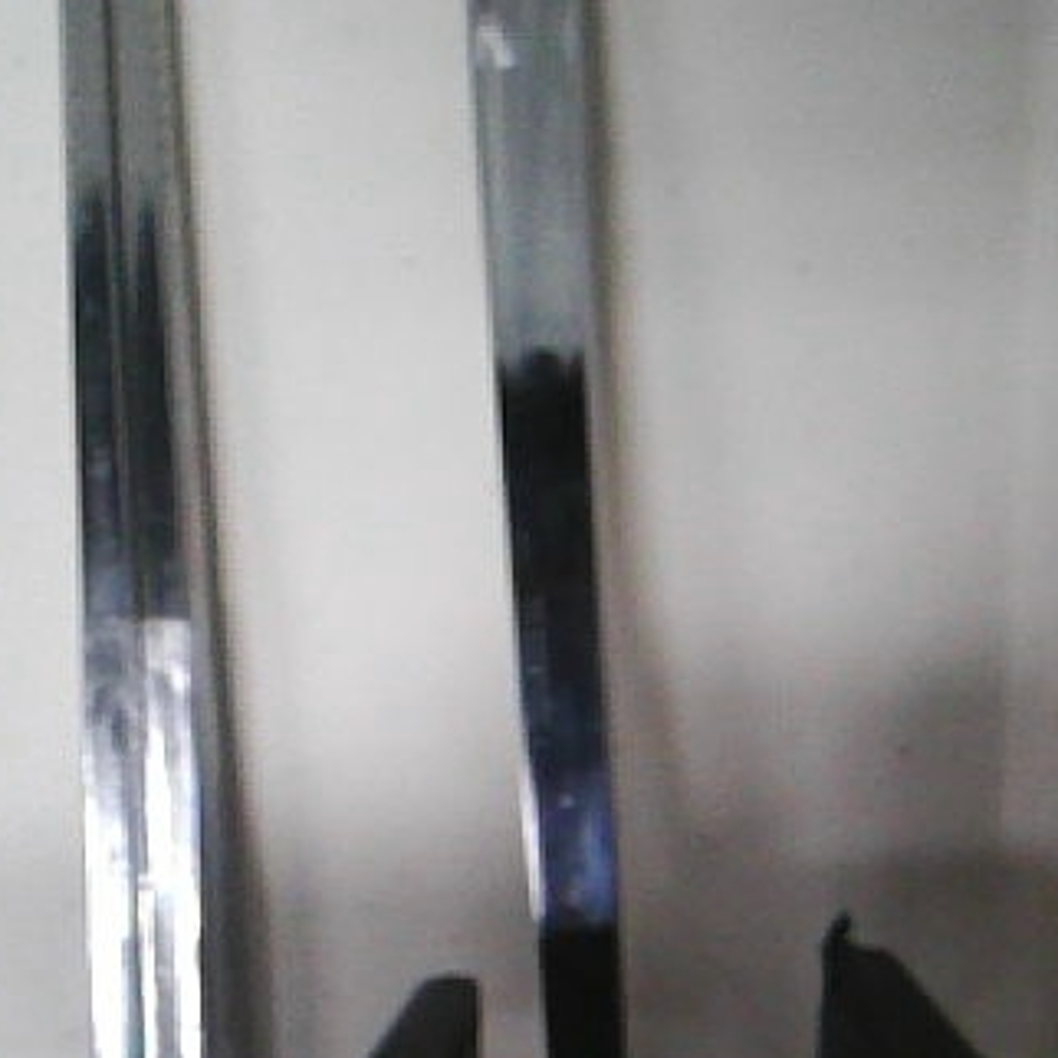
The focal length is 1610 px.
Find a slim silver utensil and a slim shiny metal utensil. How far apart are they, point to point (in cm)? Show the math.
Slim silver utensil: at (152, 885), depth ≈ 13.8 cm
Slim shiny metal utensil: at (530, 96), depth ≈ 12.9 cm
Offset in the image plane ≈ 7.2 cm
Depth offset = 13.8 − 12.9 = 0.9 cm
Straight-line distance = √(offset in the image plane² + depth offset²) = √(7.2² + 0.9²) = 7.3 cm
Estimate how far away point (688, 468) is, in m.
0.130
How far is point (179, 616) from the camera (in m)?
0.135
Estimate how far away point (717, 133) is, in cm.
12.8
